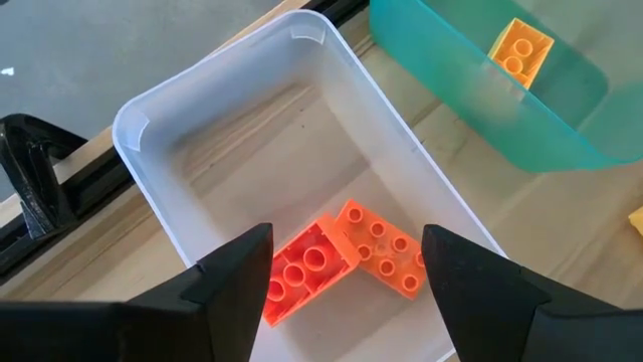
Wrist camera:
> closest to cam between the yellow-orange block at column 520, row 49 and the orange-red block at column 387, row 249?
The orange-red block.
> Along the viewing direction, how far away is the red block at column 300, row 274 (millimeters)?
177 millimeters.
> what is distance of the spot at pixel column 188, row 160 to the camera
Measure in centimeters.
22.3 centimeters.
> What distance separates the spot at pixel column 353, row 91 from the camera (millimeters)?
191 millimeters.
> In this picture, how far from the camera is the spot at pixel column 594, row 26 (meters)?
0.250 meters.
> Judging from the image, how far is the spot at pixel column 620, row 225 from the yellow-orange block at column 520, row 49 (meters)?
0.141 meters.
